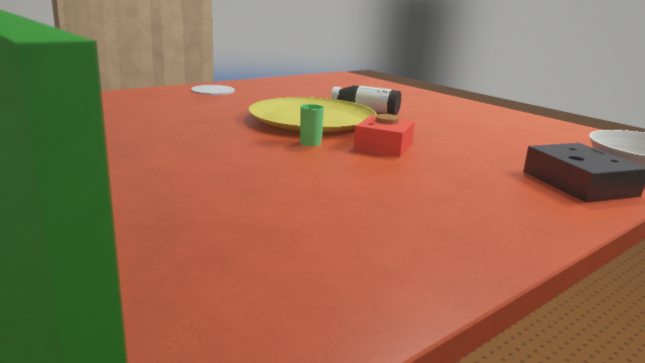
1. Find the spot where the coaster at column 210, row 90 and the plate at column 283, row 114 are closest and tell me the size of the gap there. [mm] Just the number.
153
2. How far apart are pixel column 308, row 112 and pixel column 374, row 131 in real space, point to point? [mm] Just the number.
96
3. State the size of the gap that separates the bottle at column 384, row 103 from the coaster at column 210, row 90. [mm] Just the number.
222
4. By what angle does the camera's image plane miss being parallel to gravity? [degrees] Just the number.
21
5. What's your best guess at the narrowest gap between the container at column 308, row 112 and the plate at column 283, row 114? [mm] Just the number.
11
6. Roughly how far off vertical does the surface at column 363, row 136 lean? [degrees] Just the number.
0
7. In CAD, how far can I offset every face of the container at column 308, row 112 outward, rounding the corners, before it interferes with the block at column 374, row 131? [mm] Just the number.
49
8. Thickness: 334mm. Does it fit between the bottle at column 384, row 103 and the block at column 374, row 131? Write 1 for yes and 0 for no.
0
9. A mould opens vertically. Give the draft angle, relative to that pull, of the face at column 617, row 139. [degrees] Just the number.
25
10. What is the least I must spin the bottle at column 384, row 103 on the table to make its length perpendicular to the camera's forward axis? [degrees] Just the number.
23
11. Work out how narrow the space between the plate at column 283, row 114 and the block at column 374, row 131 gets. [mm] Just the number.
17
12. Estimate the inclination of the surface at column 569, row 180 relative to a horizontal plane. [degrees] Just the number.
90
